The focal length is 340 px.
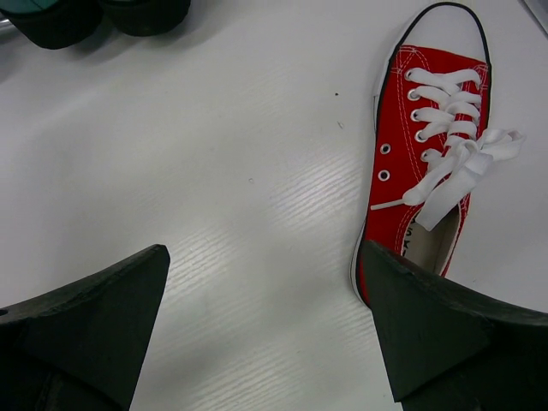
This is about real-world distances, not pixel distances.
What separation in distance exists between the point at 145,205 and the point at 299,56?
19.1 cm

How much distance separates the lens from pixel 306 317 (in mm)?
276

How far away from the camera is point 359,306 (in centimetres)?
27.4

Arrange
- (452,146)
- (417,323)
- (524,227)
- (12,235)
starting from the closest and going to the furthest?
1. (417,323)
2. (452,146)
3. (524,227)
4. (12,235)

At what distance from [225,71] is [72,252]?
0.212 m

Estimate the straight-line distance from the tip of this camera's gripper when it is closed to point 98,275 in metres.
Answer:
0.067

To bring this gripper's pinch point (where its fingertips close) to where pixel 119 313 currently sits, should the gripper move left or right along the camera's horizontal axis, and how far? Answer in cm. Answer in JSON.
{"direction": "left", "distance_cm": 4.3}

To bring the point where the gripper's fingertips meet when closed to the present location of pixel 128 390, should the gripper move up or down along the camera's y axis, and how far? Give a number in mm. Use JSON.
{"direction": "down", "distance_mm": 40}

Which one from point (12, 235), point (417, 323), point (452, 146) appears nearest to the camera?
point (417, 323)

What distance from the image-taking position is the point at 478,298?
0.085 metres

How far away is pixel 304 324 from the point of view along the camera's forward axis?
27.5 centimetres

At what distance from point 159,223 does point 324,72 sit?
19.8 centimetres

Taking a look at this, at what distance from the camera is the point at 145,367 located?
27.9cm

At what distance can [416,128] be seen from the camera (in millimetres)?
242

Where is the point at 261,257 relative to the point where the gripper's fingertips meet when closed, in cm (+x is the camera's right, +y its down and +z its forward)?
(-0.7, 2.2, 13.6)

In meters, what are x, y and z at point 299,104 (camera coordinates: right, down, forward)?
(0.021, -0.091, 0.299)

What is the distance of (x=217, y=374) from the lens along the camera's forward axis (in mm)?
275

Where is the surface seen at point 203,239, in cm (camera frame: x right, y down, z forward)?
(-6.2, 2.7, 29.0)

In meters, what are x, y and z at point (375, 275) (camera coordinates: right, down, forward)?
(0.039, 0.026, 0.131)

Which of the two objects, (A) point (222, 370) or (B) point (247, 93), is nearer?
(A) point (222, 370)

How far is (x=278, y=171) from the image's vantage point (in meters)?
0.293

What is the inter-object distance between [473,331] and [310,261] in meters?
0.217

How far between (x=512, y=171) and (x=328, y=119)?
6.29 inches

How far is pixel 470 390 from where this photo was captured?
2.71 inches

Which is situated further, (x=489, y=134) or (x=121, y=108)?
(x=121, y=108)

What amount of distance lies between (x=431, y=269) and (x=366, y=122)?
0.134m
